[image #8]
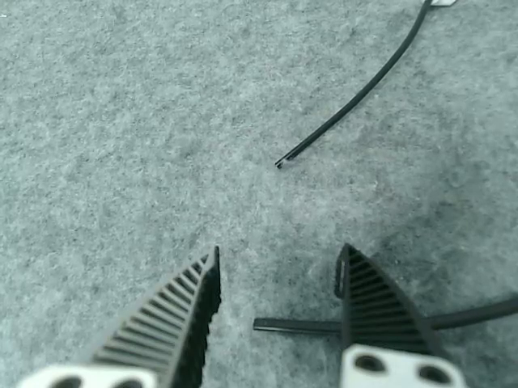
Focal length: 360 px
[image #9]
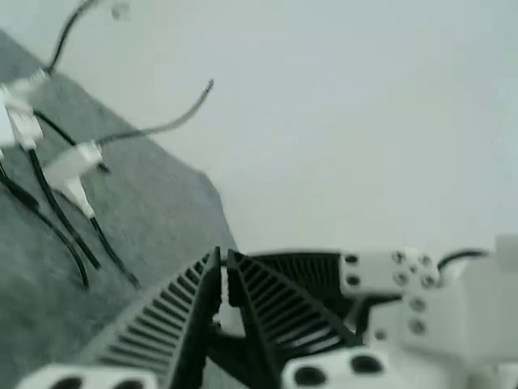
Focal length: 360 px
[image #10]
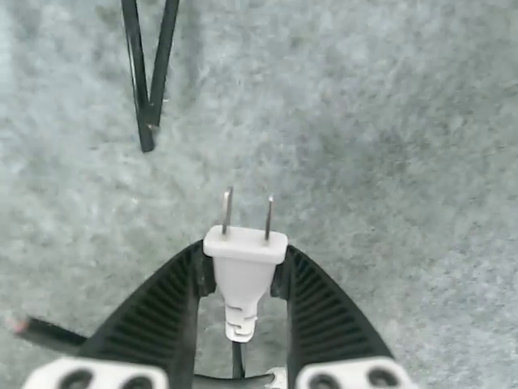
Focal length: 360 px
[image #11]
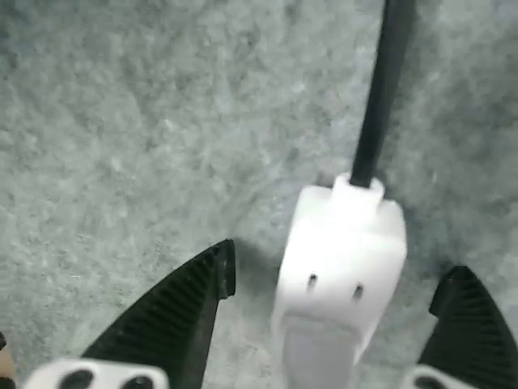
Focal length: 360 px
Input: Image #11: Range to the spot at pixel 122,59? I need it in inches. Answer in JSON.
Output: {"result_in": 3.8}
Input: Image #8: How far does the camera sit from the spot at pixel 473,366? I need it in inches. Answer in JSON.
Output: {"result_in": 5.5}
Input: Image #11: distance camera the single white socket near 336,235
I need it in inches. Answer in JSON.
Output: {"result_in": 3.6}
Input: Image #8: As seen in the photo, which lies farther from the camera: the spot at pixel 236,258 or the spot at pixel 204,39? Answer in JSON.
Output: {"result": "spot at pixel 204,39"}
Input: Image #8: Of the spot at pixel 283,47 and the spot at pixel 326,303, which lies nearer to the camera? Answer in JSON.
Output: {"result": "spot at pixel 326,303"}
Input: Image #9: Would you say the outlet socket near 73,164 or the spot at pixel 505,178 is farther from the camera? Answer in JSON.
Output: {"result": "spot at pixel 505,178"}
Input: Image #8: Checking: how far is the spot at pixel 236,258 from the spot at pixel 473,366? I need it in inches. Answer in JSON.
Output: {"result_in": 4.2}
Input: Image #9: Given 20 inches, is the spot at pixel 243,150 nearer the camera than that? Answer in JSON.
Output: {"result": false}
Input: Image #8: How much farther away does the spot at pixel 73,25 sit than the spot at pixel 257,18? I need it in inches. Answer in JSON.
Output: {"result_in": 1.7}
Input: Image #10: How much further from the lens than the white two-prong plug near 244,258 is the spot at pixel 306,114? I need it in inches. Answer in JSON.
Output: {"result_in": 1.8}
